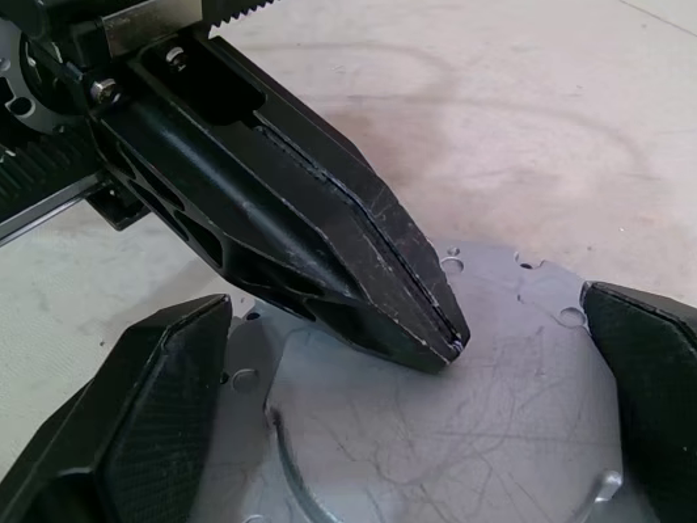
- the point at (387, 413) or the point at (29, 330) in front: The point at (387, 413).
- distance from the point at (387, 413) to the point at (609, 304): 0.043 meters.
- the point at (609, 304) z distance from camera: 0.089 meters.
